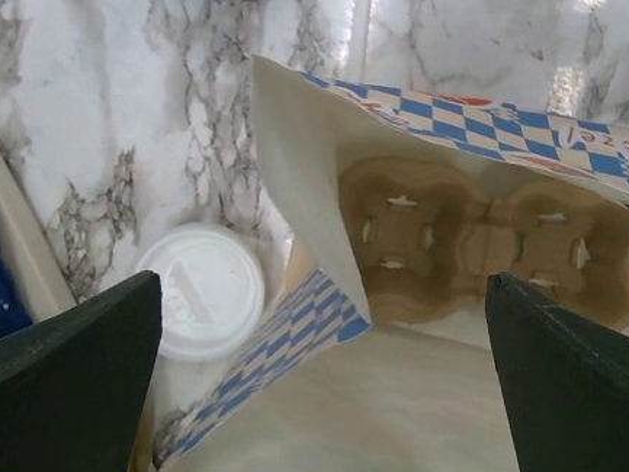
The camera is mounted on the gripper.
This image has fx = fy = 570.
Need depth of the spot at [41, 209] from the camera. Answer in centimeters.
44.7 cm.
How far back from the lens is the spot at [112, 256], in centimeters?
44.6 cm.
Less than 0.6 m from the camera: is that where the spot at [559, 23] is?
Yes.
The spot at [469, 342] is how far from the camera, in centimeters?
40.6 cm.
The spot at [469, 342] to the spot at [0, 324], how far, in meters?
0.335 m.
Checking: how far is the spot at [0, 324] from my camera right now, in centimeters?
41.8 cm.
